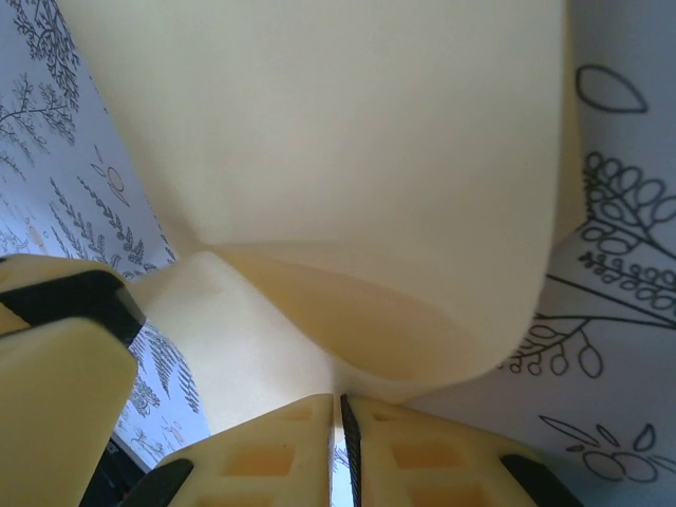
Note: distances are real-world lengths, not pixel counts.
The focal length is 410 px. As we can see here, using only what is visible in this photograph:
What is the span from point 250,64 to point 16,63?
0.350ft

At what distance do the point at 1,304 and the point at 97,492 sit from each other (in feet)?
1.159

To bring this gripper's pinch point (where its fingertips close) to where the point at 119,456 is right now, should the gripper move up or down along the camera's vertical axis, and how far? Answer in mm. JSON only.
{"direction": "down", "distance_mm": 139}

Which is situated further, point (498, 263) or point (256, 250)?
point (256, 250)

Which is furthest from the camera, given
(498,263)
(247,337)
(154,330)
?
(154,330)

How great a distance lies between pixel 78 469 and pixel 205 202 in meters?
0.054

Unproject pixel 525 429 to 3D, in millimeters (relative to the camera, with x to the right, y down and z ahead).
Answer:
(29, 28, 64)

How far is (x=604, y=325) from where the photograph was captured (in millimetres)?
49

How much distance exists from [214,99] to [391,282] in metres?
0.046

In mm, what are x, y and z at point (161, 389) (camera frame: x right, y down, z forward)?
(-82, 62, 187)

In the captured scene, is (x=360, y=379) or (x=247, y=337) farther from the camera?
(x=247, y=337)

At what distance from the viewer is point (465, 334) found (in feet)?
0.205

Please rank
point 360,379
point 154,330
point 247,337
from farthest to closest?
point 154,330 → point 247,337 → point 360,379

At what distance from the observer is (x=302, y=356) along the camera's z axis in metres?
0.094

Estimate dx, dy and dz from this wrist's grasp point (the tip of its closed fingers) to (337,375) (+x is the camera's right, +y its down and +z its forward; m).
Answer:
(-0.002, -0.009, -0.005)

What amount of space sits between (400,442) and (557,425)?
2.4 cm

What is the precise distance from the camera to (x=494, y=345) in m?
0.060

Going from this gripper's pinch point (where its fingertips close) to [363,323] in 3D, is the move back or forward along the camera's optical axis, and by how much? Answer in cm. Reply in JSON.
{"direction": "back", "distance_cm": 1.8}

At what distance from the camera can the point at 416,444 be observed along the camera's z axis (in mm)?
69

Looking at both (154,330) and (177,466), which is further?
(154,330)

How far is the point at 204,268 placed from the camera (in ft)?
0.345

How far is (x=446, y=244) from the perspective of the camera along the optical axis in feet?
0.188

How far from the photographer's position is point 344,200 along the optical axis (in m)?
0.066

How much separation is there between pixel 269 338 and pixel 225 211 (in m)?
0.032

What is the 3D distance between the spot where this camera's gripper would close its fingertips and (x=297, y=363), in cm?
1.5

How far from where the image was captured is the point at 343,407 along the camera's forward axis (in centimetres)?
8.6

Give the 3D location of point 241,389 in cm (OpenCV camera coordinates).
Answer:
(-3.0, 4.1, 12.5)
